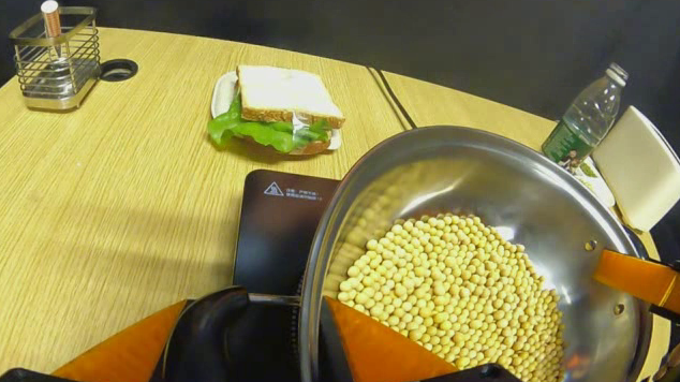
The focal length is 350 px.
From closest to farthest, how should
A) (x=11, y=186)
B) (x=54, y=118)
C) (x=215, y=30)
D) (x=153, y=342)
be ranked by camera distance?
(x=153, y=342) → (x=11, y=186) → (x=54, y=118) → (x=215, y=30)

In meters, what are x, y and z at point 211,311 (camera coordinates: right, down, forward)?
(-0.046, 0.055, 0.120)

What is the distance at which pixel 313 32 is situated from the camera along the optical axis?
533 millimetres

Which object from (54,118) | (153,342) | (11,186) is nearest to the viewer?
(153,342)

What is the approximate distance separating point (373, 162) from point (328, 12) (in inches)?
17.80

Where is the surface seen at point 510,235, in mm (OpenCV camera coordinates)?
(144, 45, 259)

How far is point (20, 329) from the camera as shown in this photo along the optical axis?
13.5 centimetres

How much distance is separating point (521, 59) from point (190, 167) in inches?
25.75

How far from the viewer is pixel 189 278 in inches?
8.71

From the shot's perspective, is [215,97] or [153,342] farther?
[215,97]

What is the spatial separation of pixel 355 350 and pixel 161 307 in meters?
0.155

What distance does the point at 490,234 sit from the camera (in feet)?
0.823

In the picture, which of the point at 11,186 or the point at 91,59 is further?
the point at 91,59

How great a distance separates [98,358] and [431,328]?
165 mm

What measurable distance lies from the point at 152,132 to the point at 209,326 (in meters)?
0.273

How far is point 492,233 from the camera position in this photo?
0.830ft

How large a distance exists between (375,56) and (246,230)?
49.9cm

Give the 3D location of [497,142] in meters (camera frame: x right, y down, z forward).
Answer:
(0.120, -0.036, 0.237)

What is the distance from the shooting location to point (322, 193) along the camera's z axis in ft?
0.844

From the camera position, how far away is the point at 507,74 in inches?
24.55

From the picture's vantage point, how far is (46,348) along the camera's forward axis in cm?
13.8

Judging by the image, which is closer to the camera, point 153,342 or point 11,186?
point 153,342

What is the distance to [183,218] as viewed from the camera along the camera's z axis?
254 millimetres
